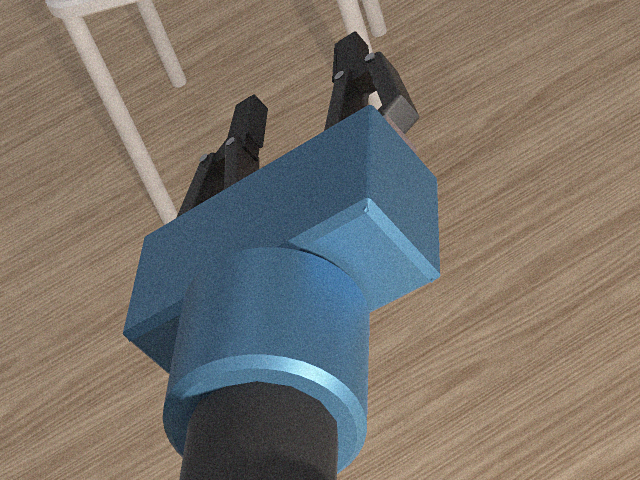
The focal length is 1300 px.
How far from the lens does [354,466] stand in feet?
5.582

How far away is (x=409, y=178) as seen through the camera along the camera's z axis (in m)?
0.461

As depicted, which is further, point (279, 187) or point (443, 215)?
point (443, 215)

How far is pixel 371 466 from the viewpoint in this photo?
169.4cm

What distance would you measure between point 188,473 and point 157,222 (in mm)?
1779

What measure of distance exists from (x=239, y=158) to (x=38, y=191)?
1811 millimetres

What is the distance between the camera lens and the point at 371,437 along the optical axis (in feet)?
5.664

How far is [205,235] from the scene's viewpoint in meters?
0.478

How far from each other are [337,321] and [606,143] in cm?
164.3

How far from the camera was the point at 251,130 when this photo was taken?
1.818 ft

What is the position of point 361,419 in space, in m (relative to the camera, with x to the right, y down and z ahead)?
(0.013, 0.057, 0.410)

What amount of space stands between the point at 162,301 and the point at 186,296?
2.7cm

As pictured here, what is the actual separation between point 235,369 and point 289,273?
0.043 meters

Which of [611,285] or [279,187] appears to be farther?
[611,285]

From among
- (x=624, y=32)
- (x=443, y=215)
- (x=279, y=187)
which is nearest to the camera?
(x=279, y=187)

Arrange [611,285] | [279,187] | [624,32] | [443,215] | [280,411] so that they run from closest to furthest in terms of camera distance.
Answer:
1. [280,411]
2. [279,187]
3. [611,285]
4. [443,215]
5. [624,32]

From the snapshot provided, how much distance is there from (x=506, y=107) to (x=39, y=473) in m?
0.927

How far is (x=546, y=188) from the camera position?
1.960 meters

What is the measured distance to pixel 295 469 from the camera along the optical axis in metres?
0.377

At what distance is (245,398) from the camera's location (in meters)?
0.394

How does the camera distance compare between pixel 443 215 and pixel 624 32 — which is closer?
pixel 443 215

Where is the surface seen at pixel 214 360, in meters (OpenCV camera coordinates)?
(-0.032, 0.037, 0.398)

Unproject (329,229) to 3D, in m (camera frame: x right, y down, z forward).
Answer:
(0.003, -0.003, 0.431)
